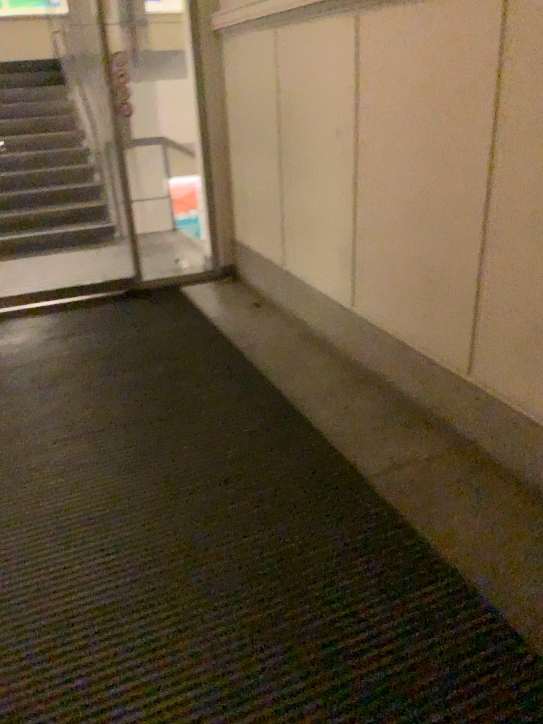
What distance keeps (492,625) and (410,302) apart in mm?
1386

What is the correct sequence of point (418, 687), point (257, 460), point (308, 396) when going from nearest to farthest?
point (418, 687)
point (257, 460)
point (308, 396)

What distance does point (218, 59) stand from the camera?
14.4 ft

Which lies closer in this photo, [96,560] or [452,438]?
[96,560]

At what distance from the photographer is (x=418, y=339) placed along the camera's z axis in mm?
2674

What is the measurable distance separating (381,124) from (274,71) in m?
1.19

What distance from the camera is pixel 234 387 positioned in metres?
3.13

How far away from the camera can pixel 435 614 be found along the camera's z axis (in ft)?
5.75

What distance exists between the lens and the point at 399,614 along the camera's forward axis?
1761mm

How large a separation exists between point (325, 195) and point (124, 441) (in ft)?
5.36

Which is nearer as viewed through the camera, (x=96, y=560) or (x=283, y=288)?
(x=96, y=560)

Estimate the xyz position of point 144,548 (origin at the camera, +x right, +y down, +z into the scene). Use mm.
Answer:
(-430, 663, 2068)

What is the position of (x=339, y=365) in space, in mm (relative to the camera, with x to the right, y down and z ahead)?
(375, 58, 3291)

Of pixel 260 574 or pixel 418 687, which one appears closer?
pixel 418 687

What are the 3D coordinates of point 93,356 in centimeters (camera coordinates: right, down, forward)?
(-104, 1, 358)

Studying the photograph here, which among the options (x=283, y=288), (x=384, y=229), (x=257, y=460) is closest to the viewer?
(x=257, y=460)

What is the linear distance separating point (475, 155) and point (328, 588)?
5.04 ft

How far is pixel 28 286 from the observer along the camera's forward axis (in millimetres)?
4660

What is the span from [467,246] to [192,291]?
2.67 metres

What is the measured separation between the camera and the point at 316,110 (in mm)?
3105

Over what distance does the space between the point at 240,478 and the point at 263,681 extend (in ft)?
3.01

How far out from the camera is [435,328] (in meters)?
2.53

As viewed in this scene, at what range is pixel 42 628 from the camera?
179 centimetres
